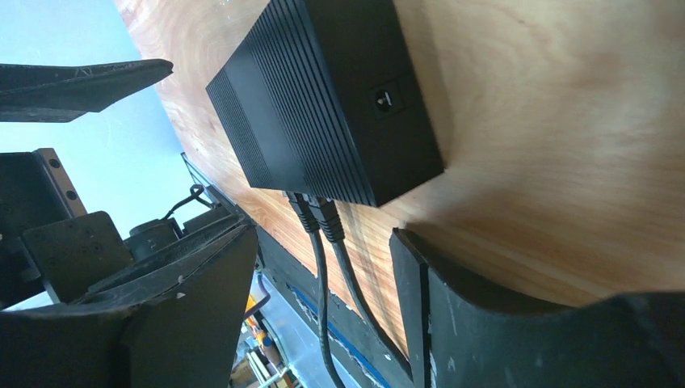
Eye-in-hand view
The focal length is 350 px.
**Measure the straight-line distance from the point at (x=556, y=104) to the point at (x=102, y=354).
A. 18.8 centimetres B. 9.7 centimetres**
B. 9.7 centimetres

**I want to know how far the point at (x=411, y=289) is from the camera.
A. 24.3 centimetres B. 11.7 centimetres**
B. 11.7 centimetres

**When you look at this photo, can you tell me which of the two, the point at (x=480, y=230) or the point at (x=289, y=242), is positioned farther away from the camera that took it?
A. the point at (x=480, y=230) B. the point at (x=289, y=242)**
B. the point at (x=289, y=242)

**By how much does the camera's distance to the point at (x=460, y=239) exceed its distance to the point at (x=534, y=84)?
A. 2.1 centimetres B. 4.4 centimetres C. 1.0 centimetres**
B. 4.4 centimetres

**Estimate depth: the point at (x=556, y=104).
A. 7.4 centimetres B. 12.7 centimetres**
A. 7.4 centimetres

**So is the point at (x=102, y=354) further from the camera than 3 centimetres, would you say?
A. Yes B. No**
A. Yes

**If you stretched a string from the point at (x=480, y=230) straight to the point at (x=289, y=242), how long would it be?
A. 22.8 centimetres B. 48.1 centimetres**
A. 22.8 centimetres

